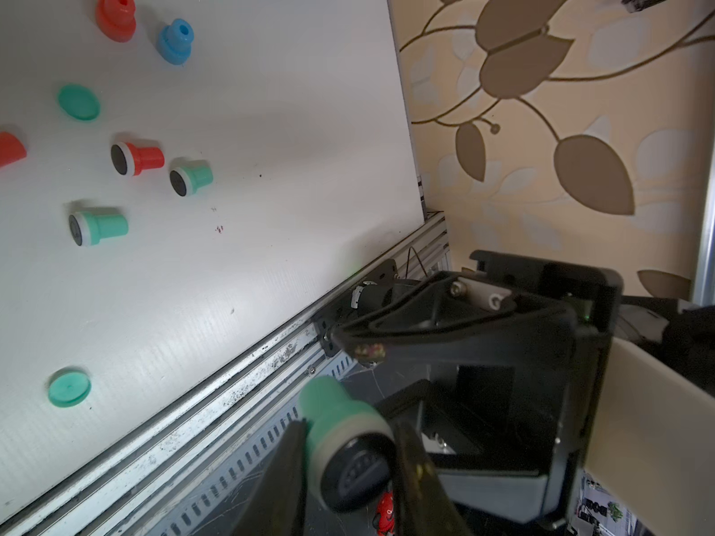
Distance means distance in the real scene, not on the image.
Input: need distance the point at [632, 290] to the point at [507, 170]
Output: approx 11.0 in
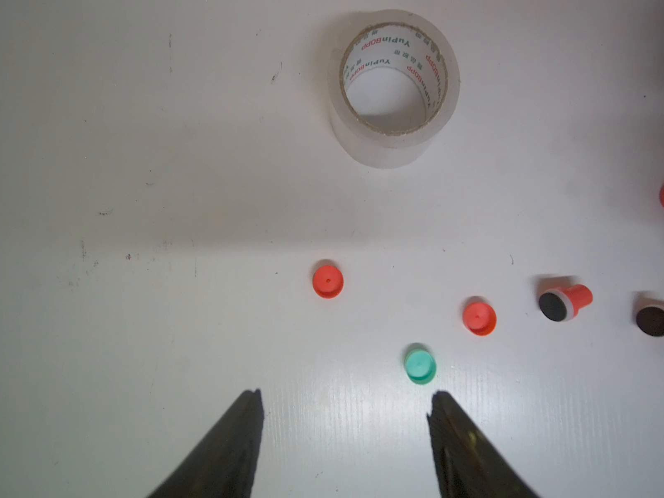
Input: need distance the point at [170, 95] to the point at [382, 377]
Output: approx 11.6 in
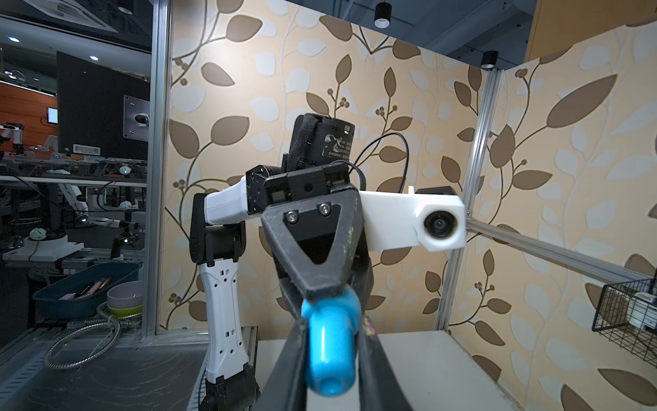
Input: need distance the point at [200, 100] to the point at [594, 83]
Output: approx 40.6 in
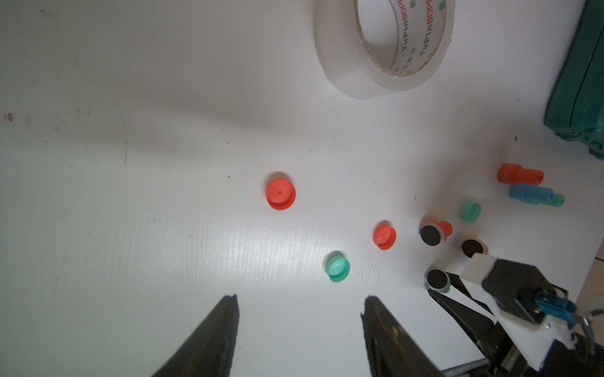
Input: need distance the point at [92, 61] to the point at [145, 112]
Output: approx 1.4 in
